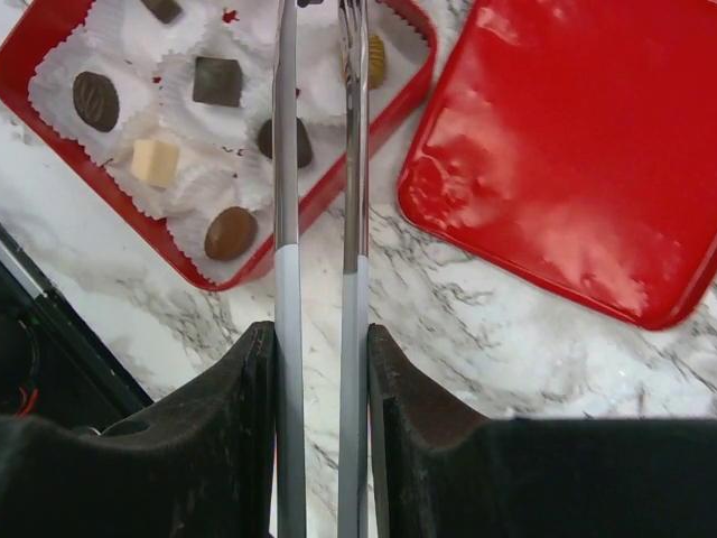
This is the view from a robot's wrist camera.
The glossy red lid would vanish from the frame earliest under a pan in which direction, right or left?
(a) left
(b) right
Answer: (a)
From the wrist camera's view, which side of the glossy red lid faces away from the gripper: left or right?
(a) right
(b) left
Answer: (a)
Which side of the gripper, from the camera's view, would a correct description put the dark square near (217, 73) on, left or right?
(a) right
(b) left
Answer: (b)
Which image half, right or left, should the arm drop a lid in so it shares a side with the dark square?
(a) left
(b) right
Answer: (a)
